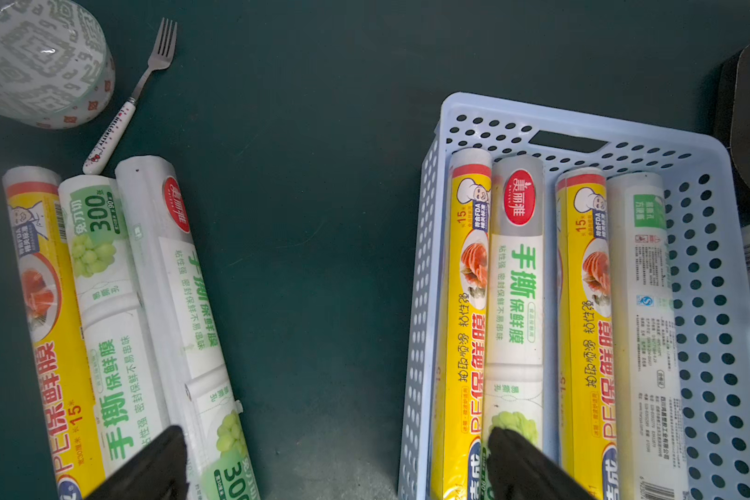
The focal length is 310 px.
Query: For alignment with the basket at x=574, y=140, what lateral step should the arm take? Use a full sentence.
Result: To be in line with the basket, the fingertips should slide 21.3 centimetres right.
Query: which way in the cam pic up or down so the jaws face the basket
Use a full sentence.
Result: In the wrist camera image, pointing straight at the basket requires the gripper to move up.
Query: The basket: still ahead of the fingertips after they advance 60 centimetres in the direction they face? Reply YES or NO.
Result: NO
